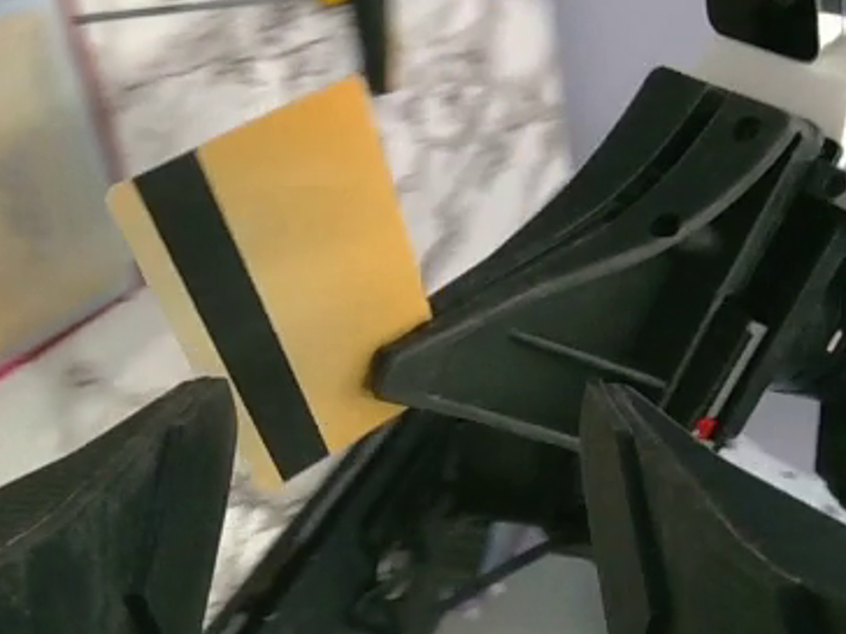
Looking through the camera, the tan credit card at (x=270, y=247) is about 0.181 meters away.
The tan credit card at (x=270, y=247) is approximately 0.052 meters in width.
